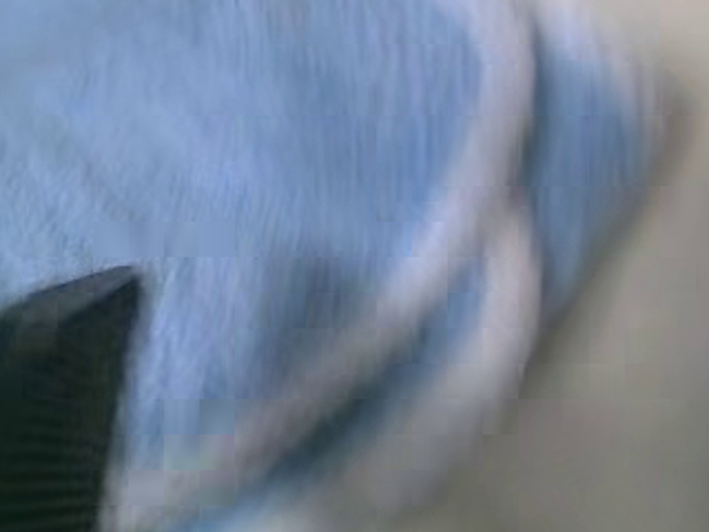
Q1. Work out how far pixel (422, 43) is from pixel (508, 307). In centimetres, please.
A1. 5.2

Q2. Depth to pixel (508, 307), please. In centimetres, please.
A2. 12.9

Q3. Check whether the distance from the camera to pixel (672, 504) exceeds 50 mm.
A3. Yes

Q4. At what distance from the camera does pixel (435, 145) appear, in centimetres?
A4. 14.2

